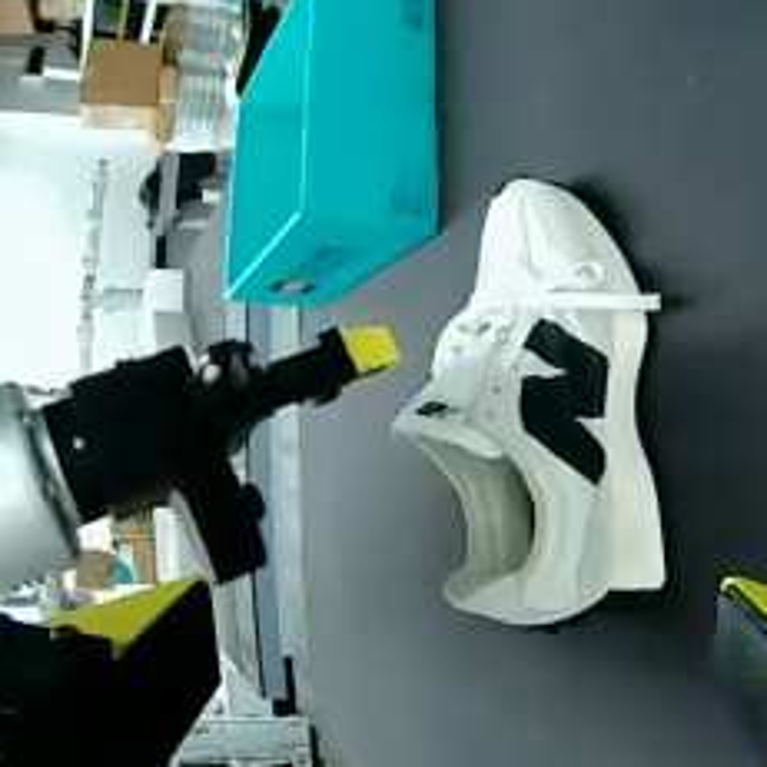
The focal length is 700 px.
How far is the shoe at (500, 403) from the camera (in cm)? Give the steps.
Physical span ≈ 13.4 cm
Endpoints: (409, 406), (635, 400)
Apparent span = sqrt((635 - 409)^2 + (406 - 400)^2) = 226 px
Depth = focal length * physical span / apparent span = 700 * 13.4 / 226 = 41.5 cm
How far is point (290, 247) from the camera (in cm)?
69.1
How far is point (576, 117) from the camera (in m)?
0.487
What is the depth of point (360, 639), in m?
0.816
